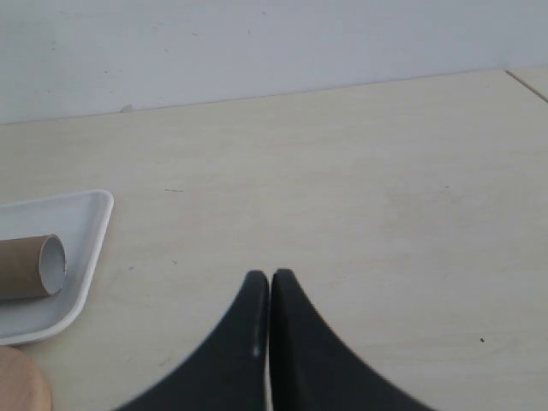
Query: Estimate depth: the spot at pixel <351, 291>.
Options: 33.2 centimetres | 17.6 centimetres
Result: 33.2 centimetres
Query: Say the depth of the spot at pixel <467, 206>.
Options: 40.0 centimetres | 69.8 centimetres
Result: 40.0 centimetres
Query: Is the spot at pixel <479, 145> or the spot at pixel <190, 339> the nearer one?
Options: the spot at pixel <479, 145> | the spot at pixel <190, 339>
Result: the spot at pixel <190, 339>
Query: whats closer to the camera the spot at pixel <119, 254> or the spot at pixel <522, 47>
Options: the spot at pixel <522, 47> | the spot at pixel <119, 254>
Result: the spot at pixel <119, 254>
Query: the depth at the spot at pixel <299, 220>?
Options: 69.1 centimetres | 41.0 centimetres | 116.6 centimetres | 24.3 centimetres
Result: 41.0 centimetres
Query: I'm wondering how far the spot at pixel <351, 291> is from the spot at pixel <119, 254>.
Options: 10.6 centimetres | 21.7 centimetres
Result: 21.7 centimetres
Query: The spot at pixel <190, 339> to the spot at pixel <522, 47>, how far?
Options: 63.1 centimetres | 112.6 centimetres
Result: 63.1 centimetres
